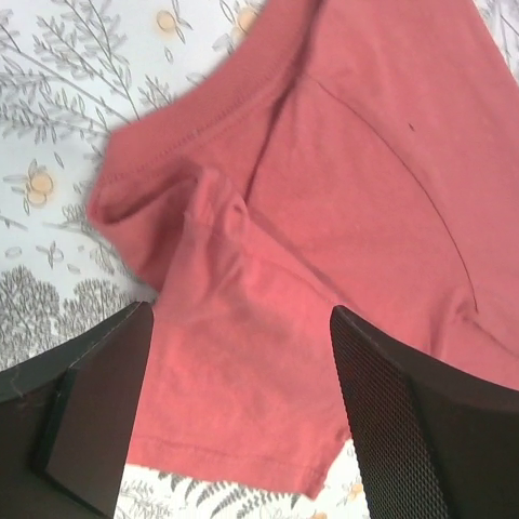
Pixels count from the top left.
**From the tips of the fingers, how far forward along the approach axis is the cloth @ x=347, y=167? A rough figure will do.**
12 centimeters

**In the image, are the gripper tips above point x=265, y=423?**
yes

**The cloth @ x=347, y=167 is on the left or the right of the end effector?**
right

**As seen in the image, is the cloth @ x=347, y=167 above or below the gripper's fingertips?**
above

